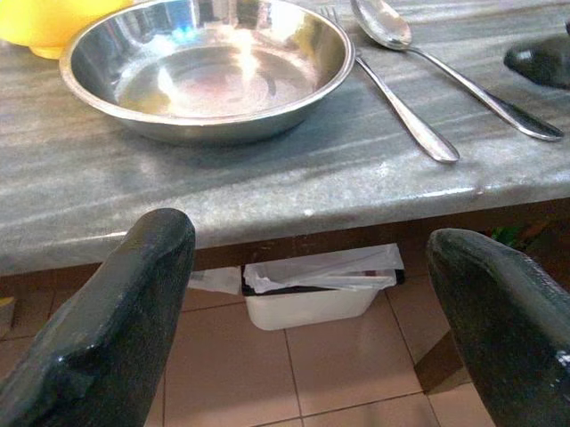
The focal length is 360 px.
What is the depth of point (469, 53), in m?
0.258
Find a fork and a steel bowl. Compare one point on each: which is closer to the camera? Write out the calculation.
Fork: pixel (434, 144), depth ≈ 19.0 cm
Steel bowl: pixel (208, 71), depth ≈ 23.1 cm
Comparison: 19.0 < 23.1
Closer to the camera: fork
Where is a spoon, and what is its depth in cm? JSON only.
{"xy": [380, 21], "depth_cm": 27.8}
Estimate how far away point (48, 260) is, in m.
0.152
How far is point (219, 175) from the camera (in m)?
0.175
